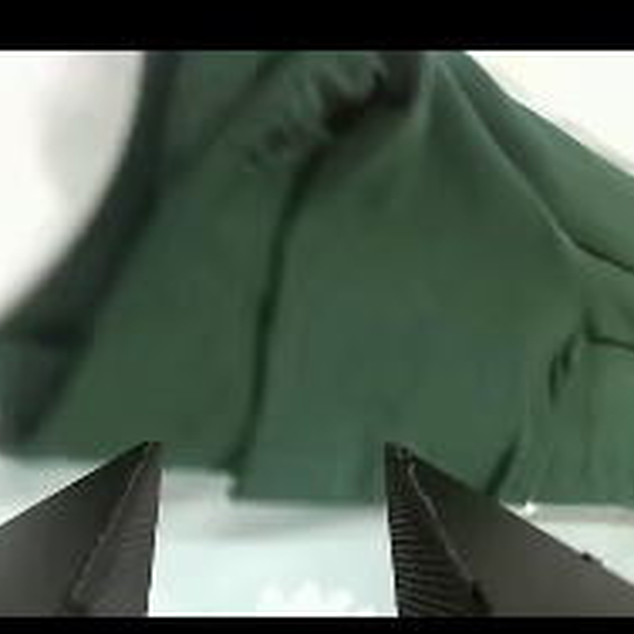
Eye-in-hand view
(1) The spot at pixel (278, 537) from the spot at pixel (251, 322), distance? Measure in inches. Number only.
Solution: 3.5
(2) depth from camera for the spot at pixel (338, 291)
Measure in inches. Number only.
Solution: 11.7
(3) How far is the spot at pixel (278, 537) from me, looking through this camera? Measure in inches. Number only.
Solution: 12.1
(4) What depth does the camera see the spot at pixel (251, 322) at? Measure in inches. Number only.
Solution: 10.9
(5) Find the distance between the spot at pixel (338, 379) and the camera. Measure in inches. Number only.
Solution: 12.1
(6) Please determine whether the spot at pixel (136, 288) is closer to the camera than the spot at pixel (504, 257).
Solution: Yep.
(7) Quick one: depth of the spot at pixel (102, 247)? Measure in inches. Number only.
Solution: 9.4
